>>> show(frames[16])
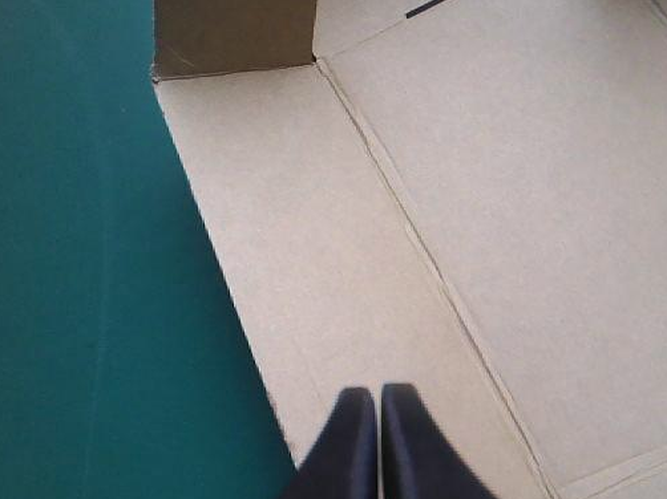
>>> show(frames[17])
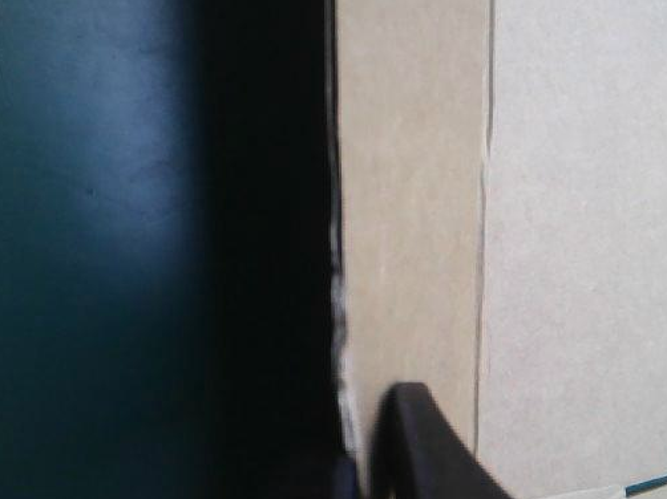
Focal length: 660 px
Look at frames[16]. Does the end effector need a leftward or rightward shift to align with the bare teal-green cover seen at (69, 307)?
Left, that's it.
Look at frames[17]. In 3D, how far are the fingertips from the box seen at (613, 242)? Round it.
0.11 m.
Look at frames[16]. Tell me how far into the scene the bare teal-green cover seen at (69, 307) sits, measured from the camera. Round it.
Approximately 0.37 m.
